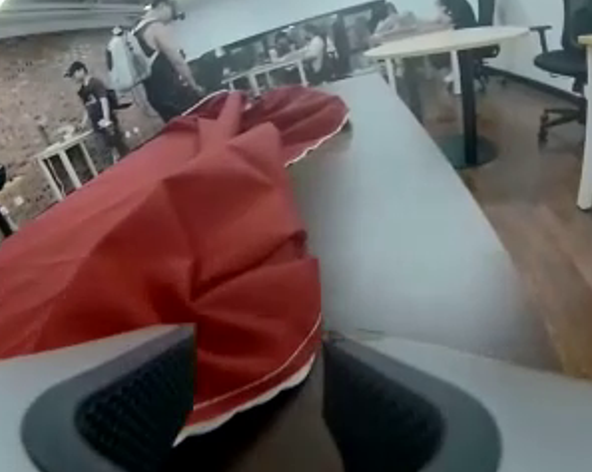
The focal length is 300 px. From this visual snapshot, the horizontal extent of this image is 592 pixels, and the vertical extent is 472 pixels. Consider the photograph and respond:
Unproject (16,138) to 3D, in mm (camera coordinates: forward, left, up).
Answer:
(2627, 3406, 1071)

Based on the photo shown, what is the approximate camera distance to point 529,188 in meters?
1.390

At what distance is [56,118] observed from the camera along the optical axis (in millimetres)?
3158

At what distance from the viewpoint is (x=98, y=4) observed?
314.3cm

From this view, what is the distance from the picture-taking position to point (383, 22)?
10.513 ft

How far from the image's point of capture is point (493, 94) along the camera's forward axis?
260.1 centimetres

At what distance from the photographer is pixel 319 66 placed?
152.44 inches

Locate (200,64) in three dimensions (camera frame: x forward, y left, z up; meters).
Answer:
(2.859, 1.041, 1.885)

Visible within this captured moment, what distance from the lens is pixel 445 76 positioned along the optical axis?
300.7 cm

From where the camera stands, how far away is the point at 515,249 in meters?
1.127

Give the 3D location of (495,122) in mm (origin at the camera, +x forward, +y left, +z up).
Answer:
(2090, -1613, 837)

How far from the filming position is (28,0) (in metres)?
2.250
